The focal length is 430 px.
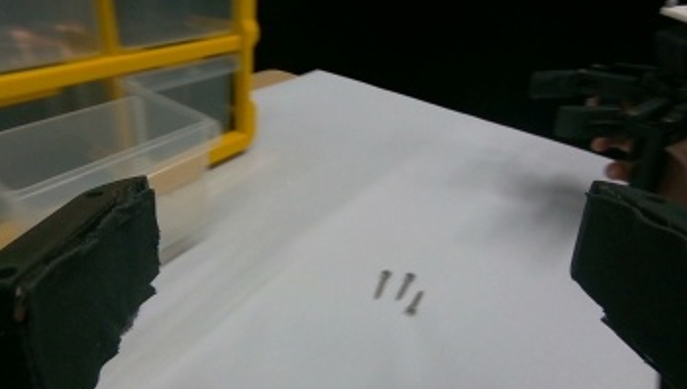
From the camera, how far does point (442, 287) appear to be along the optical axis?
12.28 inches

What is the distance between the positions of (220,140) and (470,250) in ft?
0.811

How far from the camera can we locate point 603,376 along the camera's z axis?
0.266 metres

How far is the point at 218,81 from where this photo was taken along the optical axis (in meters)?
0.382

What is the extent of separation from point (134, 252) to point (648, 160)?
0.401 m

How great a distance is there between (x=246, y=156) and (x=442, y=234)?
0.686 feet

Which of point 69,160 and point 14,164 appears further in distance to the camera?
point 69,160

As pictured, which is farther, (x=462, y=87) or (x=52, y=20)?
(x=462, y=87)

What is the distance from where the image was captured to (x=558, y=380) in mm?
260

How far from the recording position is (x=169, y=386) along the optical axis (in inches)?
8.73

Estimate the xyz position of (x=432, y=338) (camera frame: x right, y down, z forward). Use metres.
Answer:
(0.056, 0.090, 0.273)

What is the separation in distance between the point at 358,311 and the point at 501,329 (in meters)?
0.095

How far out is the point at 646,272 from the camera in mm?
76

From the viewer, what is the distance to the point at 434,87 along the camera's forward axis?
2.367ft

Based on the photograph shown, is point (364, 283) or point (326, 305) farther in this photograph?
point (364, 283)

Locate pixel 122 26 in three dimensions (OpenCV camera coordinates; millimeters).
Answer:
(-155, -118, 287)

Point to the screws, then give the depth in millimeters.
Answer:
(405, 283), 310 millimeters

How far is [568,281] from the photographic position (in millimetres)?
333
